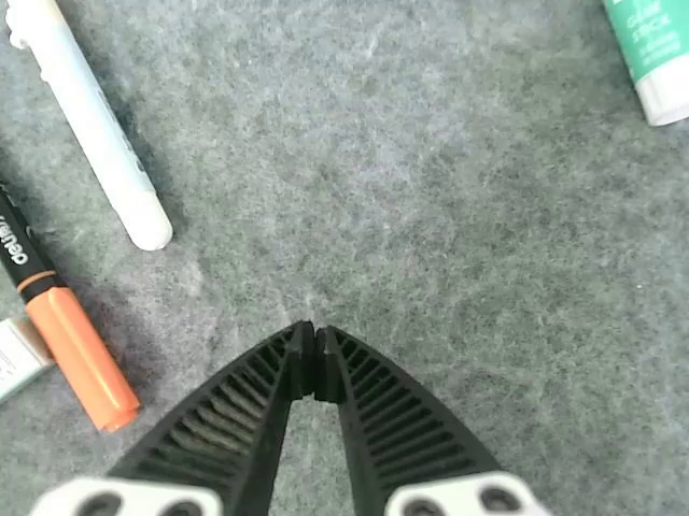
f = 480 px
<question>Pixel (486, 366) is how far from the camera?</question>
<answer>The range from the camera to pixel (486, 366) is 13.9 cm.</answer>
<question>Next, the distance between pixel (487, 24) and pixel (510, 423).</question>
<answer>Pixel (487, 24) and pixel (510, 423) sit about 12.2 cm from each other.</answer>
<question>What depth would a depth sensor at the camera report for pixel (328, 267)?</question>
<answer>Along the camera's viewing axis, pixel (328, 267) is 14.3 cm out.</answer>
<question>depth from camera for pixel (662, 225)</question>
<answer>The picture puts pixel (662, 225) at a depth of 14.6 cm.</answer>
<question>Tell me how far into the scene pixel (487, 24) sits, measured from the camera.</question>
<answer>In camera coordinates, pixel (487, 24) has a depth of 15.5 cm.</answer>
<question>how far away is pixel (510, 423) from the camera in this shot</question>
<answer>From the lens, pixel (510, 423) is about 13.7 cm away.</answer>
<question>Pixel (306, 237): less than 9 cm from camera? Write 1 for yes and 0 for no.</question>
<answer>0</answer>
